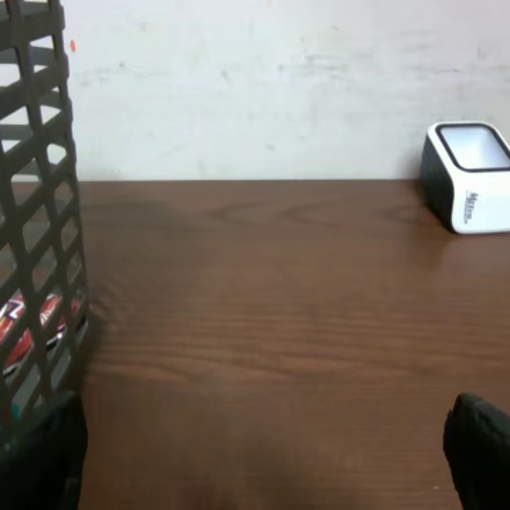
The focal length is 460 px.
How far is the fingertip position from the small white box at pixel (479, 176)?
Answer: approximately 17 in
